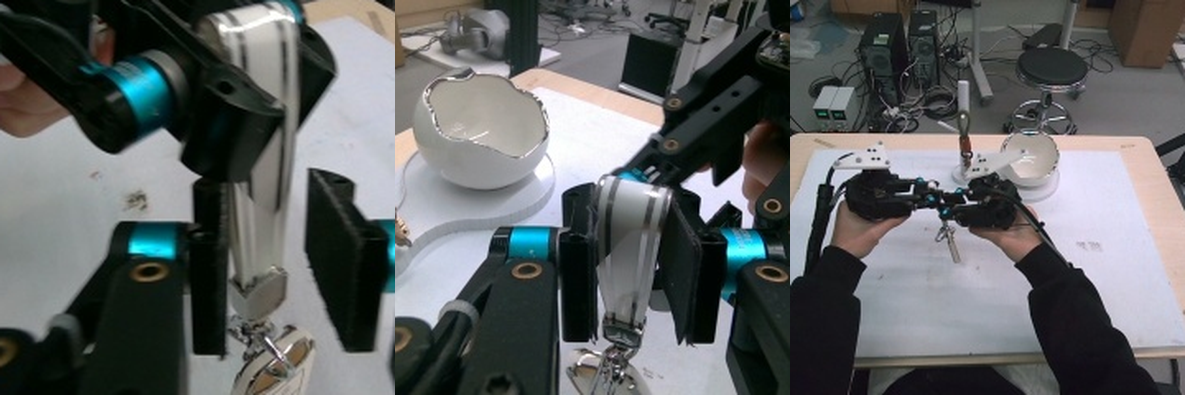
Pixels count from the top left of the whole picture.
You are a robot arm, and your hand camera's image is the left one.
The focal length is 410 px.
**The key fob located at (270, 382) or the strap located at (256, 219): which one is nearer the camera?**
The strap

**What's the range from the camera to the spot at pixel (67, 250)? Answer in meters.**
0.32 meters

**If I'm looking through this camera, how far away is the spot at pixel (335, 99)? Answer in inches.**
16 inches

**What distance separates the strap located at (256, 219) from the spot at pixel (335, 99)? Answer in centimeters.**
35 centimeters

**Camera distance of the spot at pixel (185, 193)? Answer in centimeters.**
34 centimeters

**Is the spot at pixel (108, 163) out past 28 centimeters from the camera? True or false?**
True

